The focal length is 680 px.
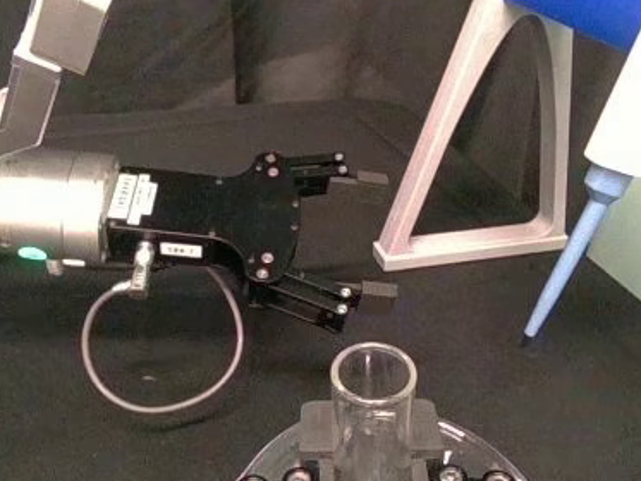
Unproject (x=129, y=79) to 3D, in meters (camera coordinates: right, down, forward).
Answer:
(-0.208, -0.176, 0.729)

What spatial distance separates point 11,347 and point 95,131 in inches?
13.55

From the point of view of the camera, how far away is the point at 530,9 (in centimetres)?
41.2

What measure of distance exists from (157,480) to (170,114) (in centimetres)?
48.8

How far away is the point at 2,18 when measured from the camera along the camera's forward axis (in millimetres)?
657

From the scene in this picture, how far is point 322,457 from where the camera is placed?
0.478ft

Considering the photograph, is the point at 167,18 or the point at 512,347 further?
the point at 167,18

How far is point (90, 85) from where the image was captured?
0.72m

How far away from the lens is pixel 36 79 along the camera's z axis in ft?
0.86

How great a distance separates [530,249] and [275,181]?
27.3cm

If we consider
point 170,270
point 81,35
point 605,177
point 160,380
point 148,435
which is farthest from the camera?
point 170,270

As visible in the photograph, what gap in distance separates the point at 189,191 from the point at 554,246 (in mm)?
336

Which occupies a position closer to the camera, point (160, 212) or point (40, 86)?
point (40, 86)

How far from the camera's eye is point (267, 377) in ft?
1.35

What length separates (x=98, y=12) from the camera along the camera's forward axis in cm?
23.5

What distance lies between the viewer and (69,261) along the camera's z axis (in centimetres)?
34.8

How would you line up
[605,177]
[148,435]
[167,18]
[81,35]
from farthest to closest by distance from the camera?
[167,18]
[148,435]
[605,177]
[81,35]

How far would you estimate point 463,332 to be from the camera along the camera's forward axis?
0.47 metres

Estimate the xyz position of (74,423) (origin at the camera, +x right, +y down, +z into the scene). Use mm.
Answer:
(-134, 99, 372)

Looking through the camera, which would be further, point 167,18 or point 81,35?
point 167,18

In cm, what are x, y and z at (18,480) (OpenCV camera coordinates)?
(-15.0, 11.9, 33.8)

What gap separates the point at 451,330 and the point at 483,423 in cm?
8.2

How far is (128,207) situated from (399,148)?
42.3 cm
